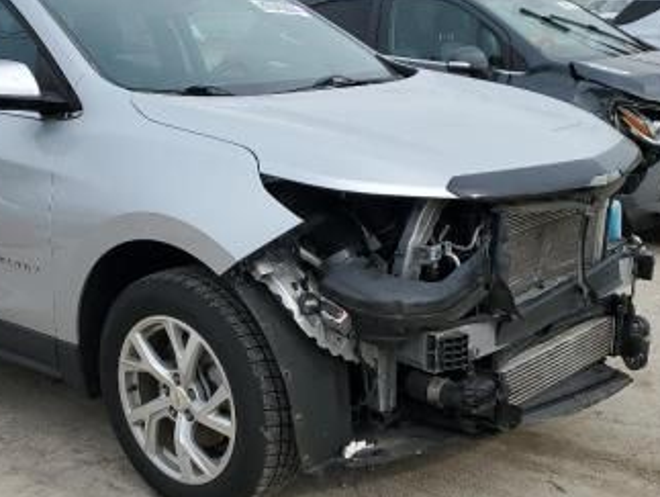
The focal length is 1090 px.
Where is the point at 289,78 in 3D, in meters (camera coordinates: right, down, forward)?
(-0.16, -0.64, 4.12)

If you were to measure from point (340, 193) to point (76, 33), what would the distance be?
1289 mm

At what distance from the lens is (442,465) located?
401 cm

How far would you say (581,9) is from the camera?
8.92 m

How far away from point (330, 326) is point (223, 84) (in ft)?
3.76

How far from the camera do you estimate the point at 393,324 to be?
3.12 m

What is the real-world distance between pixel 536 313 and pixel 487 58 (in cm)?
437

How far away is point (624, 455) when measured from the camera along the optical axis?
4114mm

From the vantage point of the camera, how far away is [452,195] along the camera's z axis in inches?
123

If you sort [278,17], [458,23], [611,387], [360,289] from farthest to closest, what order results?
1. [458,23]
2. [278,17]
3. [611,387]
4. [360,289]

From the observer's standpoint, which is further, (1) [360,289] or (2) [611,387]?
(2) [611,387]

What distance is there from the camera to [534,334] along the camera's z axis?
11.6ft

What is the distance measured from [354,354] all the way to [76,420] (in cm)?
167

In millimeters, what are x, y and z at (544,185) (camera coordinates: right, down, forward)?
(635, -188, 3325)

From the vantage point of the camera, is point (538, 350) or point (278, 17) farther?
point (278, 17)

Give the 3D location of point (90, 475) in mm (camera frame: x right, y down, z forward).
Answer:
(-872, 829, 3909)

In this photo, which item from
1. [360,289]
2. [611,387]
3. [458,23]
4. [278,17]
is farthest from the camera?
[458,23]

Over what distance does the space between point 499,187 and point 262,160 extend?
69 cm

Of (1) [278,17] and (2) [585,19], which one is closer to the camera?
(1) [278,17]

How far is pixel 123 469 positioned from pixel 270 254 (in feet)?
3.99

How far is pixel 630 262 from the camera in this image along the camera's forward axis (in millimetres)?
3996

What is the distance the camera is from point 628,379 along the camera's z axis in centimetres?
391

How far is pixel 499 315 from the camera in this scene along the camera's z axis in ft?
11.0
